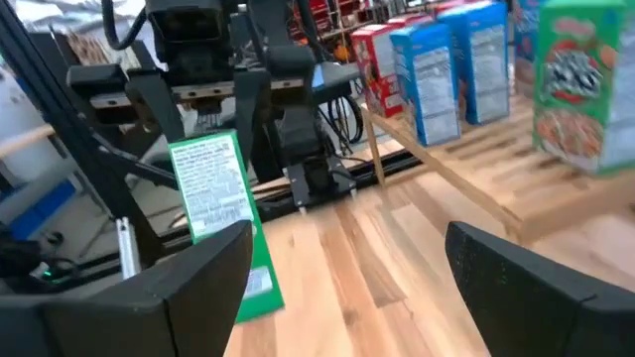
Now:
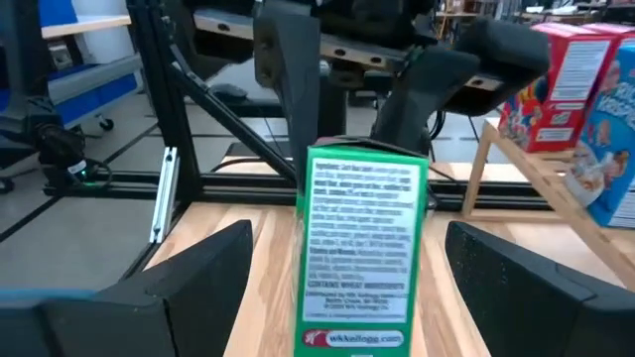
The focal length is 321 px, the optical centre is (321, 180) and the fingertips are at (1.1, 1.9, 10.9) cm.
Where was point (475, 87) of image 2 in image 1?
[288, 87]
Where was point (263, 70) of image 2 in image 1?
[148, 120]
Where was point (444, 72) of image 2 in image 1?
[251, 84]
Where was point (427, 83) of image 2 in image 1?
[244, 93]
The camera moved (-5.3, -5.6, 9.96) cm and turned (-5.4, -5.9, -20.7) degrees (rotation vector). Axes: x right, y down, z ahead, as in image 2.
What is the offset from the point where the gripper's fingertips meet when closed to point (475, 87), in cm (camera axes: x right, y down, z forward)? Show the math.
Match in image 1: (288, 87)
Lens distortion: small
Without the rotation = (288, 87) rotated by (5.4, 5.9, 20.7) degrees = (362, 54)
Shift in x = 362 - 475 = -113 px
Pixels from centre = 362 - 321 = 41 px
Depth = (focal length * move right - pixels from centre * move ahead) / shift = (321 * (-5.3) - 41 * 9.96) / (-113) = (-1701.3 - 408.36) / (-113) = -2109.66 / (-113) = 18.7 cm
Right of the camera ~ 9.1 cm
Down from the camera ~ -5.5 cm
From the fingertips = (right, down, depth) - fingertips = (9.1, -5.5, 18.7) - (1.1, 1.9, 10.9) = (8.0, -7.4, 7.8) cm
Between the fingers? no
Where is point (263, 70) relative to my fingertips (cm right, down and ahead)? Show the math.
Match in image 1: (148, 120)
Lens distortion: small
Without the rotation = (148, 120) rotated by (5.4, 5.9, 20.7) degrees = (220, 41)
Shift in x = 220 - 263 = -43 px
Pixels from centre = 220 - 321 = -101 px
Depth = (focal length * move right - pixels from centre * move ahead) / shift = (321 * (-5.3) - (-101) * 9.96) / (-43) = (-1701.3 - (-1005.96)) / (-43) = -695.34 / (-43) = 16.2 cm
Right of the camera = (x - centre x) * depth / focal length = (263 - 321) * 16.2 / 321 = -2.9 cm
Down from the camera = (y - centre y) * depth / focal length = (70 - 180) * 16.2 / 321 = -5.6 cm
From the fingertips = (right, down, depth) - fingertips = (-2.9, -5.6, 16.2) - (1.1, 1.9, 10.9) = (-4.0, -7.5, 5.3) cm
Between the fingers? no
